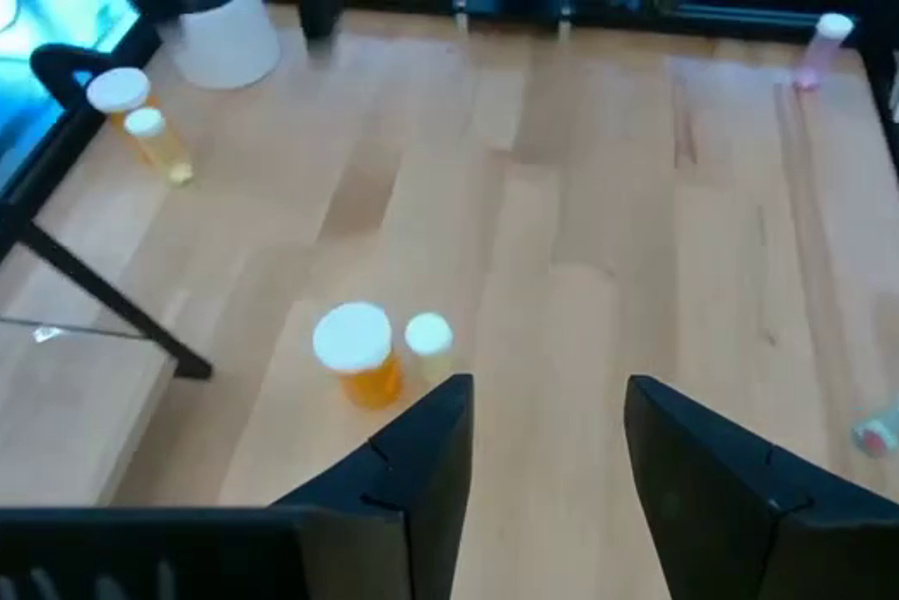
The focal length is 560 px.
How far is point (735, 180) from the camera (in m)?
0.468
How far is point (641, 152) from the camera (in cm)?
48.5
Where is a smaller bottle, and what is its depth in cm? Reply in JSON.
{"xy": [146, 125], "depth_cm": 42.0}
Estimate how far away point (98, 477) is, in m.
0.302
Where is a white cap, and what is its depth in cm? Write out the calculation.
Position in the image: (351, 339)
Endpoints: (313, 337), (390, 337)
Size in pixels = 390 - 313 = 77 px
Actual size ≈ 4.4 cm
Distance from the camera = focal length * actual size / size in pixels = 560 * 4.4 / 77 = 32.0 cm
